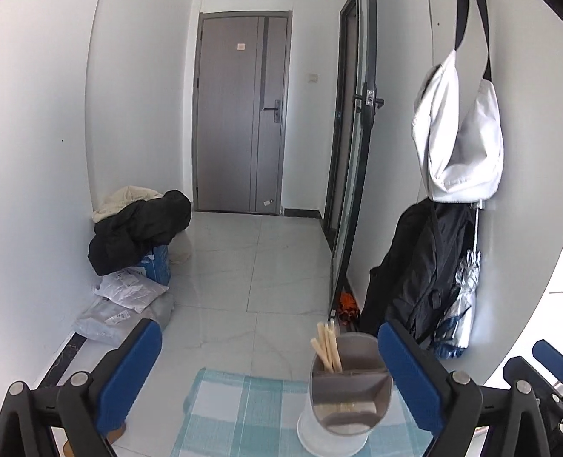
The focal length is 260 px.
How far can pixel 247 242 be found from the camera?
1.952 metres

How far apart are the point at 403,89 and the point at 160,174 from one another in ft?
5.598

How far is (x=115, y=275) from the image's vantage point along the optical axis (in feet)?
3.374

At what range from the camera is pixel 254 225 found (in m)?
2.297

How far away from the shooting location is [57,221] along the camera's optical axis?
73.5 centimetres

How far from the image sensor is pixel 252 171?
2427 millimetres

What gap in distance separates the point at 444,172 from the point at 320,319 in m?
0.968

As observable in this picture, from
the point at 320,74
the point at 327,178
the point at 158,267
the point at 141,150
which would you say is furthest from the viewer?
the point at 327,178

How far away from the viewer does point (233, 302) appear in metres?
1.274

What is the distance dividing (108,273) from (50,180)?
0.465 m

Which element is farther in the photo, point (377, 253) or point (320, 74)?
point (320, 74)

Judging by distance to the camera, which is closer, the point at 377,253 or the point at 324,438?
the point at 324,438

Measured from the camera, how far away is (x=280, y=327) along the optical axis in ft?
3.734

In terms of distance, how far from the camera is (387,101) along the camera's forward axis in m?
0.898

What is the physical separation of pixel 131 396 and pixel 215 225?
2222mm

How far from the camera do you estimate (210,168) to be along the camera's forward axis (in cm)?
240.3

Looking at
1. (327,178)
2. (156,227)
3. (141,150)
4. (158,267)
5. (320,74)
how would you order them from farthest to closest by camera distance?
(327,178)
(320,74)
(141,150)
(158,267)
(156,227)

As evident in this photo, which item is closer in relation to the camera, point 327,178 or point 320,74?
point 320,74

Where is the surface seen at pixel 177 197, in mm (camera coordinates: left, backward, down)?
(521, -1243, -165)

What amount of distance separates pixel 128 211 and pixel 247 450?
991 millimetres

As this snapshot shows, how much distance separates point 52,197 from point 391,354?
110.0cm

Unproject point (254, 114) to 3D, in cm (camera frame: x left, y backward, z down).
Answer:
(23.1, -221.5, -103.4)

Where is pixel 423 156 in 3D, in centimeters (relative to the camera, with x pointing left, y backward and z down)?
(-25.6, -41.3, -13.5)
